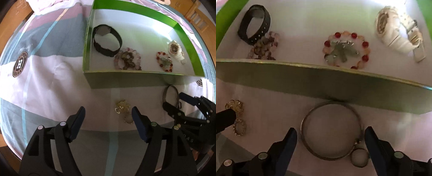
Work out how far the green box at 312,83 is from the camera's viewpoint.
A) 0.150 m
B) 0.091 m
B
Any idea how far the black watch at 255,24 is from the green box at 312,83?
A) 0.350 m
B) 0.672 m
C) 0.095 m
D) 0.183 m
D
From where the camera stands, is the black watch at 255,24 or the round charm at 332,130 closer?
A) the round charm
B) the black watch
A
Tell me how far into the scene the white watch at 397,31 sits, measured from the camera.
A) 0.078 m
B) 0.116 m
B
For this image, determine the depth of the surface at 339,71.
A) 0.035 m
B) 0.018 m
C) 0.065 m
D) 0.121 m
C
